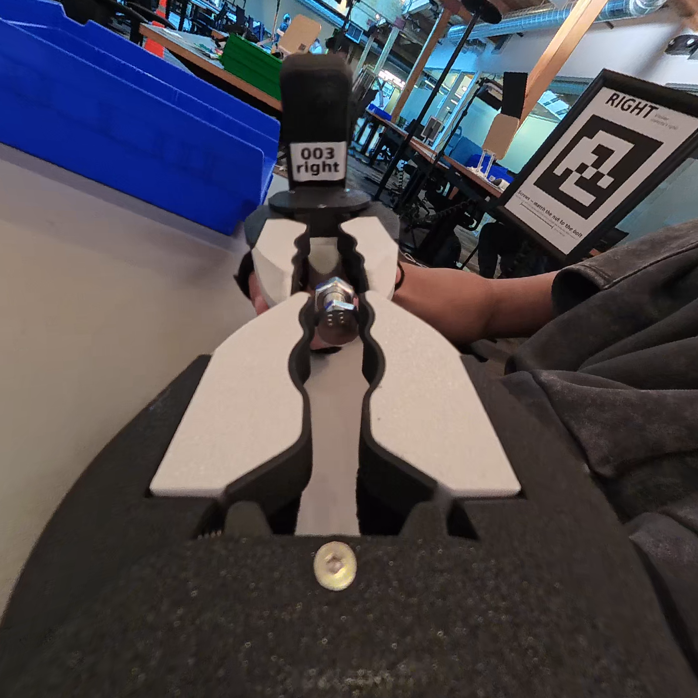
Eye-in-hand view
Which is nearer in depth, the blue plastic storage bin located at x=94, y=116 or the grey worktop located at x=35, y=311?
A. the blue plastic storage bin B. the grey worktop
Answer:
B
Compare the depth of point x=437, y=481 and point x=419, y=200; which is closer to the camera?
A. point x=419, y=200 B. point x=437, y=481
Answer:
B
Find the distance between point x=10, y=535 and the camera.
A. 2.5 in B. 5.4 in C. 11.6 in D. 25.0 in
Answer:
B
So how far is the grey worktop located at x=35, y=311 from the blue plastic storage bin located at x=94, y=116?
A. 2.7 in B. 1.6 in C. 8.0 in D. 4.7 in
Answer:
C
